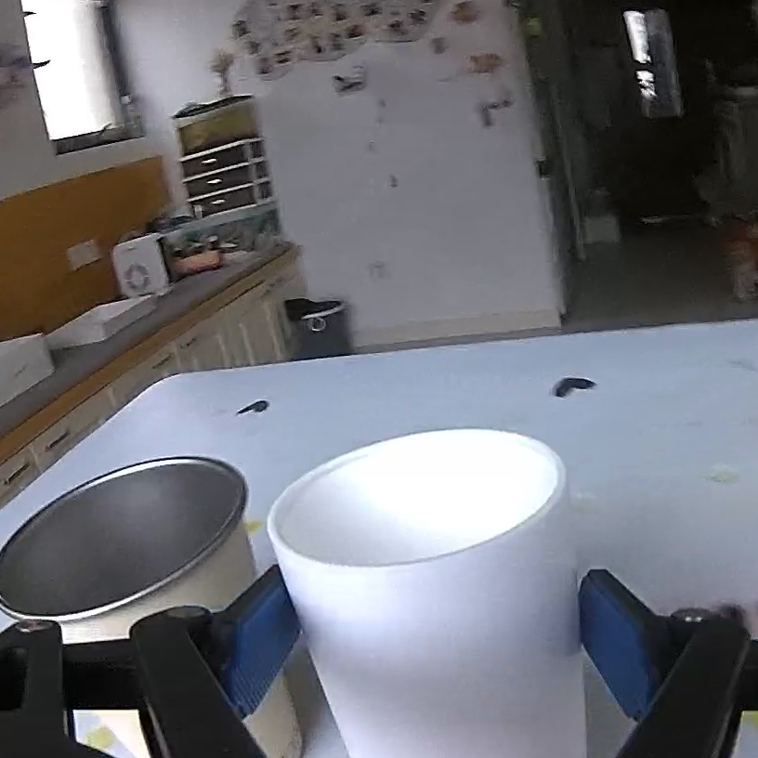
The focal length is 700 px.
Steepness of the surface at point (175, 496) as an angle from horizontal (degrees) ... 18
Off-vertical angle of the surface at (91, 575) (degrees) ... 85
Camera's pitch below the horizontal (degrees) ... 20
